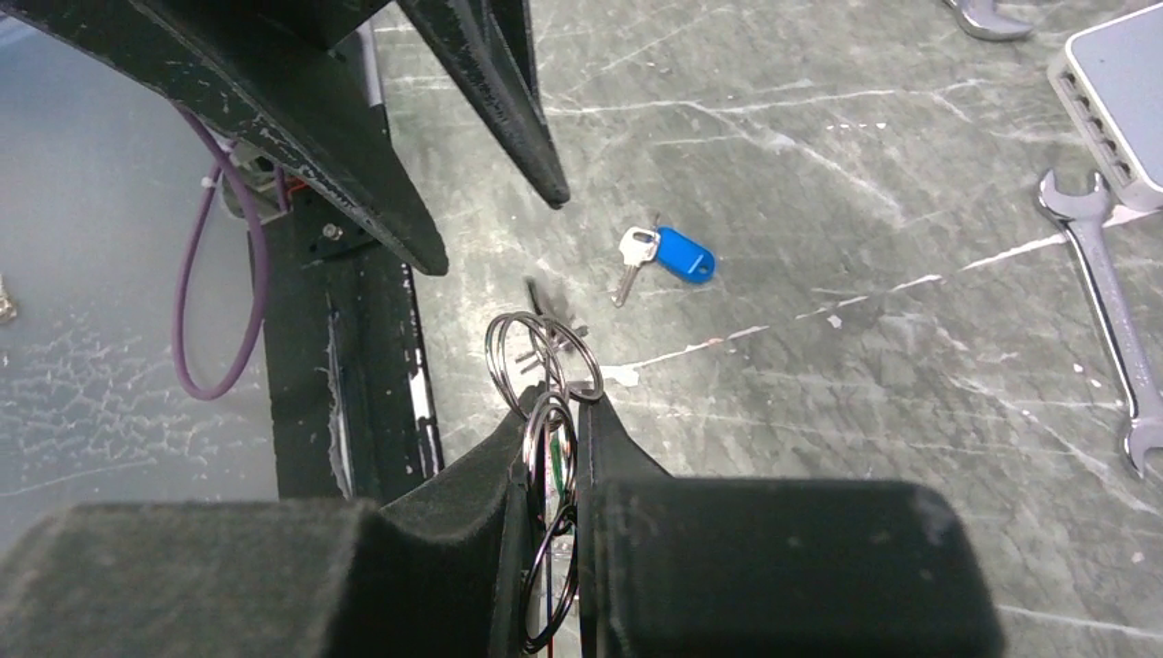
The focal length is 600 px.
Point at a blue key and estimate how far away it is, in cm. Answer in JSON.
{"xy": [685, 257], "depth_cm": 36.7}
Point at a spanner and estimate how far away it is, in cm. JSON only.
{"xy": [1075, 213], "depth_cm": 32.3}
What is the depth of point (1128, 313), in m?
0.308
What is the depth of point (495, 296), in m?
0.400
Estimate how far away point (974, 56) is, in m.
0.360
